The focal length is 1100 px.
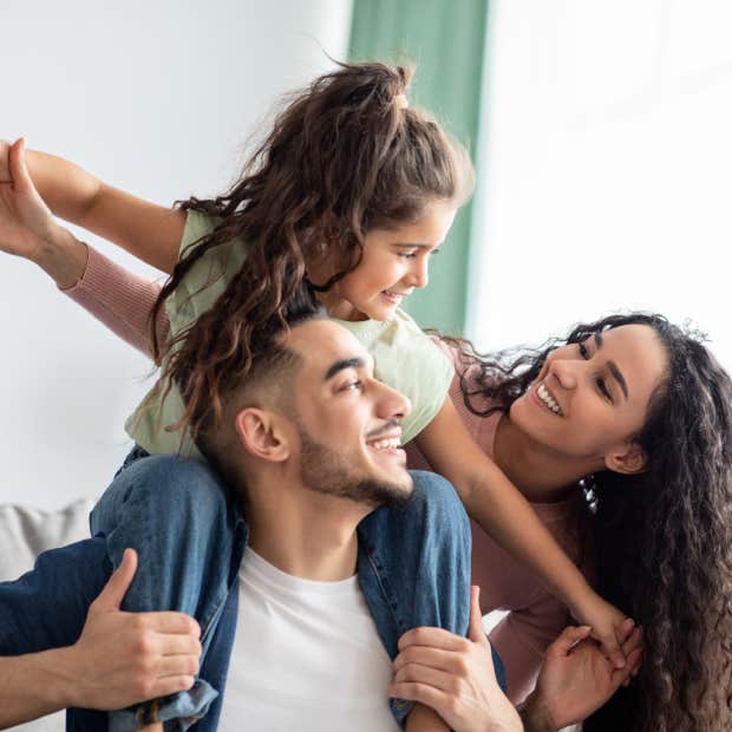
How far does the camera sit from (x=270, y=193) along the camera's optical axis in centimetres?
173

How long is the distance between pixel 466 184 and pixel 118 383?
64.3 inches

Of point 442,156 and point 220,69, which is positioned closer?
point 442,156

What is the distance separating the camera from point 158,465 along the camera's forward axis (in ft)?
4.94

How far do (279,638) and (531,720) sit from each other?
20.6 inches

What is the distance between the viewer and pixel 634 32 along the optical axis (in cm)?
293

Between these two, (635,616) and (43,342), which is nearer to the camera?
(635,616)

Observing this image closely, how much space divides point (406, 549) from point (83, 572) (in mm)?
456

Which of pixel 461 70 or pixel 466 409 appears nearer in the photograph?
pixel 466 409

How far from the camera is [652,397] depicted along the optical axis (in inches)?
73.9

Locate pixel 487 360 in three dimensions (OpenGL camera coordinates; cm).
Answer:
(25, 1, -226)

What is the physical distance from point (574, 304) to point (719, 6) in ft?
2.75

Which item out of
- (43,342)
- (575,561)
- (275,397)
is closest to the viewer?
(275,397)

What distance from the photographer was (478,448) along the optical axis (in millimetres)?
1873

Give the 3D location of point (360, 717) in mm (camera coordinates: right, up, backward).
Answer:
(-7, -489, -1529)

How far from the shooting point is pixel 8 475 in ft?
9.50

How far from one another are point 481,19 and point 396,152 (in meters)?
1.75

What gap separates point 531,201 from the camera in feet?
10.3

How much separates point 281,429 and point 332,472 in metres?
0.10

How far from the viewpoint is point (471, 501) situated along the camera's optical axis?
1824mm

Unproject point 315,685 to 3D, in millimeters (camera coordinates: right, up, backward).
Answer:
(-70, -444, -1527)

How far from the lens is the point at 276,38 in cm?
342

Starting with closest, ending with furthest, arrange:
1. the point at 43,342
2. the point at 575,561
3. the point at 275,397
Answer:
1. the point at 275,397
2. the point at 575,561
3. the point at 43,342
